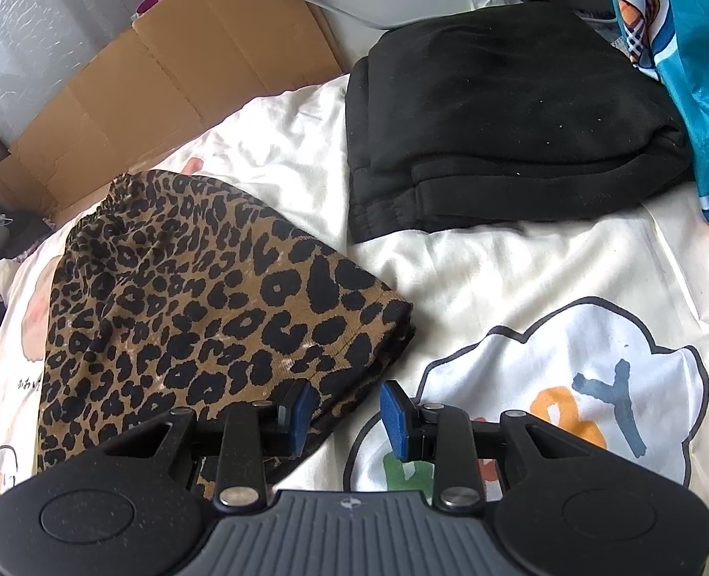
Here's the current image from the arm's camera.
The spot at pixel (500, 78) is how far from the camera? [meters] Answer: Somewhere near 0.221 meters.
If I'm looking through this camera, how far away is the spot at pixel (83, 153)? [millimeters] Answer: Roughly 549 millimeters.
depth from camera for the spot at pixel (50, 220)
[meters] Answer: Its depth is about 0.662 meters.
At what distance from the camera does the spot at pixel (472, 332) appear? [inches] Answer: Estimated at 6.8 inches.
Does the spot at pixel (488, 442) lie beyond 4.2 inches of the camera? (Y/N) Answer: N
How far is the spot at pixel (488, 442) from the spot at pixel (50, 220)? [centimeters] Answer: Roughly 97.0 centimeters.
